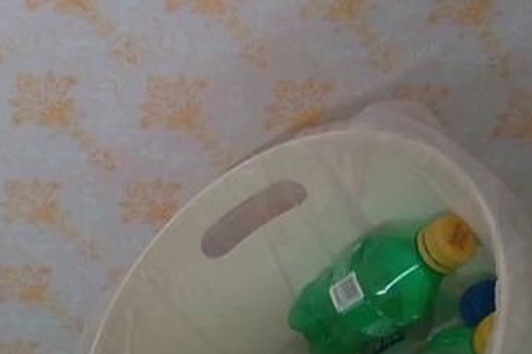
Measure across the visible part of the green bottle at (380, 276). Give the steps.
True size ≈ 5.9 cm
Opposite edges: (358, 245), (413, 323)
Size in the image = sqrt((413 - 358)^2 + (323 - 245)^2) = 95 px
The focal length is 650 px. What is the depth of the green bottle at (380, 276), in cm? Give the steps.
Depth = focal length * true size / size in the image = 650 * 5.9 / 95 = 40.4 cm
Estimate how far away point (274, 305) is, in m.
0.51
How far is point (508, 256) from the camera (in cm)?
28.0
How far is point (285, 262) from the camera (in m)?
0.50
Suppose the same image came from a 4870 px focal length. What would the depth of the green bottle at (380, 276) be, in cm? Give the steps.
Depth = focal length * true size / size in the image = 4870 * 5.9 / 95 = 302.5 cm
